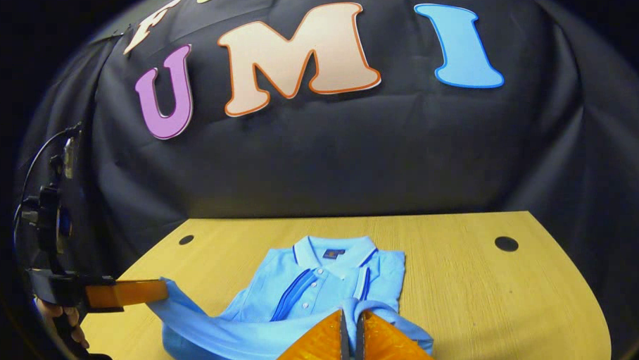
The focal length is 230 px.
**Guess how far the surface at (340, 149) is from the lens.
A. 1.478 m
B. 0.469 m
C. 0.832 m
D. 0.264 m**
B

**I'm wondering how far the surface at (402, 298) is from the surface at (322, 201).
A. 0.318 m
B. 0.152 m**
A

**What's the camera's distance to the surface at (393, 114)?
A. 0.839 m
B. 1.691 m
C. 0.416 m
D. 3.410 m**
C

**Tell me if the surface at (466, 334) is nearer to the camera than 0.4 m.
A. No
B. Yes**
B

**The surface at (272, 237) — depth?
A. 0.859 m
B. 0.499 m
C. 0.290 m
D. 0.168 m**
B

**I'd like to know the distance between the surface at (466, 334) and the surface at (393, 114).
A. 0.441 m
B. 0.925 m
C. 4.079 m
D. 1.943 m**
A

